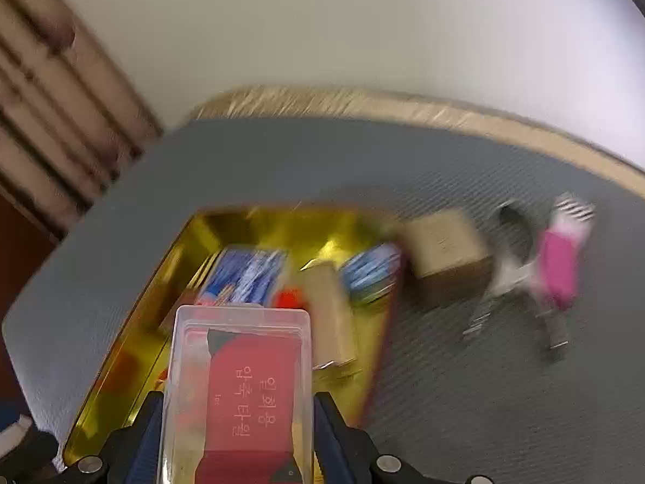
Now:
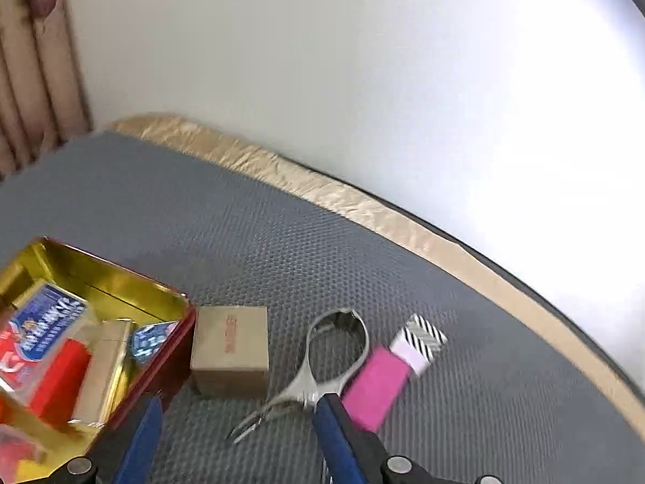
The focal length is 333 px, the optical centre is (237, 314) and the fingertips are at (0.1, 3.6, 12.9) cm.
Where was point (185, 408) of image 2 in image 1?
[414, 324]
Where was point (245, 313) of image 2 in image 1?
[446, 217]
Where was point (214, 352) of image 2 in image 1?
[434, 257]
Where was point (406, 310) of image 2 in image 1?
[548, 196]
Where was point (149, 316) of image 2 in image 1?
[345, 251]
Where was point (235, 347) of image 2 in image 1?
[450, 247]
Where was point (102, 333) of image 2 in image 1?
[307, 280]
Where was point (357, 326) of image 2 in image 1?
[518, 218]
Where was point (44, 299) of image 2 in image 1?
[234, 261]
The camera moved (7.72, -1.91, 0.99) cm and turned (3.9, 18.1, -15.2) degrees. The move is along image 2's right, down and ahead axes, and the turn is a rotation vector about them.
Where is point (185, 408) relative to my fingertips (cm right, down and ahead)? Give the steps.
Match in image 1: (414, 324)
Lens distortion: too large to triangulate
Estimated depth ≈ 21.2 cm
Right of the camera ≈ -3.4 cm
Down from the camera ≈ 6.2 cm
Offset = (right, down, depth) − fingertips = (-3.4, 6.2, 21.2) − (0.1, 3.6, 12.9) = (-3.5, 2.6, 8.3) cm
Between the fingers? no
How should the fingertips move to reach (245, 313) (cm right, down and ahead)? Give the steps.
Match in image 1: (446, 217)
Lens distortion: too large to triangulate
Estimated depth ≈ 20.5 cm
Right of the camera = (x − centre x) × depth ÷ focal length = (245 − 237) × 20.5 ÷ 333 = 0.5 cm
Down from the camera = (y − centre y) × depth ÷ focal length = (313 − 314) × 20.5 ÷ 333 = -0.1 cm
Offset = (right, down, depth) − fingertips = (0.5, -0.1, 20.5) − (0.1, 3.6, 12.9) = (0.4, -3.7, 7.6) cm
Between the fingers? no
